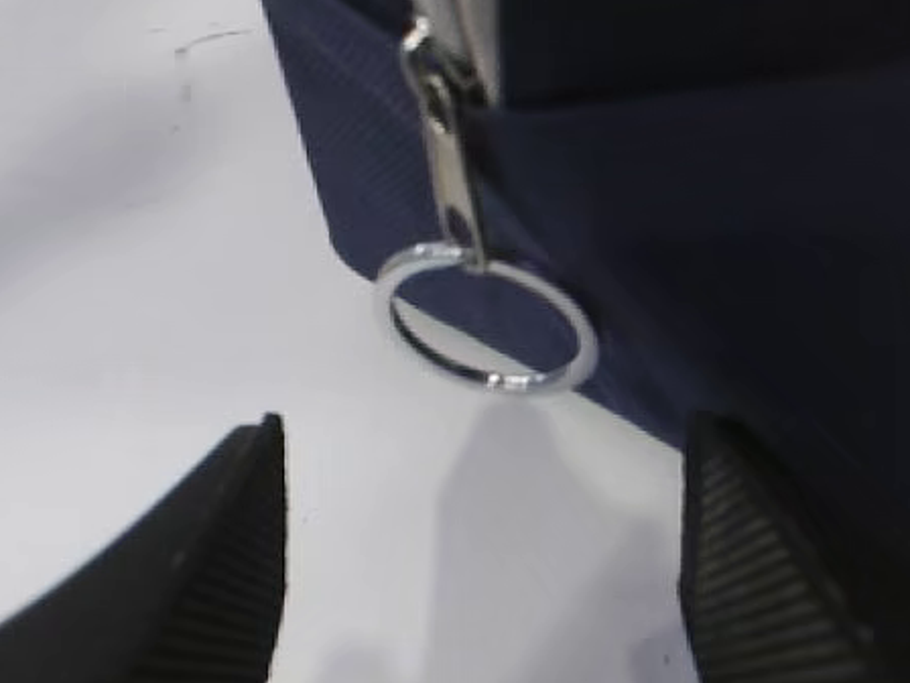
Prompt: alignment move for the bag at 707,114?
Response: Shift 0.9 inches right and 1.8 inches up.

